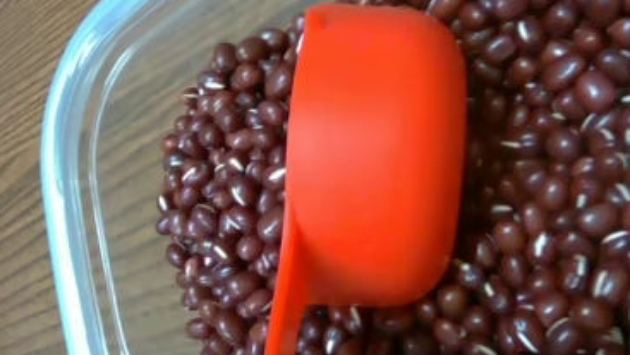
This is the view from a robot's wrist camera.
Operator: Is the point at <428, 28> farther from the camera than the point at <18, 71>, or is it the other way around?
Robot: the point at <18, 71>
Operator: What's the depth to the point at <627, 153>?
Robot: roughly 0.103 m
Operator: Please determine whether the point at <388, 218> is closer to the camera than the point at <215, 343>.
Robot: yes
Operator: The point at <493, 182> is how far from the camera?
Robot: roughly 0.115 m
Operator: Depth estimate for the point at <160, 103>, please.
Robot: roughly 0.224 m
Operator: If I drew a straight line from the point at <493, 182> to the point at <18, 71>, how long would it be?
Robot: roughly 0.257 m
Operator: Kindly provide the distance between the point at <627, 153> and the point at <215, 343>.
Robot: roughly 0.099 m
